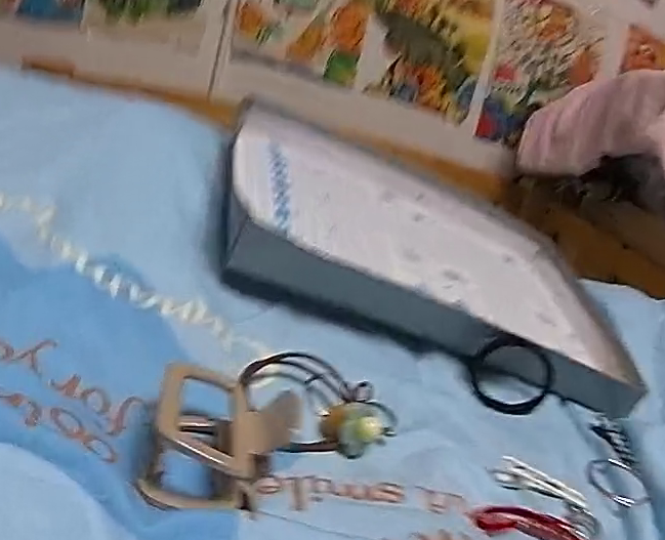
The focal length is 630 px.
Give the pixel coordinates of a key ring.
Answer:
[618, 482]

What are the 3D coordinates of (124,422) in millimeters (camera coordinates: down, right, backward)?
(55, -75, -215)

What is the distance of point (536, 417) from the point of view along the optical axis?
402 millimetres

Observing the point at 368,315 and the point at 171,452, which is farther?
the point at 368,315

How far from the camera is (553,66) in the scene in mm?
1319

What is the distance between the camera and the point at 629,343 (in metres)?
0.561

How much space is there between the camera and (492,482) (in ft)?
0.991

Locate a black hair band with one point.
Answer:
(510, 374)

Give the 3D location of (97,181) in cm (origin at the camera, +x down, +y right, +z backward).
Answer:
(-5.7, -13.9, -36.4)

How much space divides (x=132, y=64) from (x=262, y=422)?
3.829 feet

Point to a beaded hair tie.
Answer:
[357, 425]

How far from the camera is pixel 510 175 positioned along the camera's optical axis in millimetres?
1388

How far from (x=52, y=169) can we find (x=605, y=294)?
55.3cm

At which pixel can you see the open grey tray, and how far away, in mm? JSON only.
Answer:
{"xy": [295, 282], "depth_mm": 366}

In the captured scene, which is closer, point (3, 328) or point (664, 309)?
point (3, 328)

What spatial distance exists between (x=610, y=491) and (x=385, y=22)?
111.7 cm

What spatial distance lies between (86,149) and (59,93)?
4.65 inches

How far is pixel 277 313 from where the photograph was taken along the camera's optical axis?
14.43 inches

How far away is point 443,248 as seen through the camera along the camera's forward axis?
547 mm

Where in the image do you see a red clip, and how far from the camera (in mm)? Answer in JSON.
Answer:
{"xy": [541, 528], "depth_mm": 276}

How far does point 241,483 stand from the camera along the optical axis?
20.8 cm

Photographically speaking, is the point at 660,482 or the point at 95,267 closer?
the point at 95,267
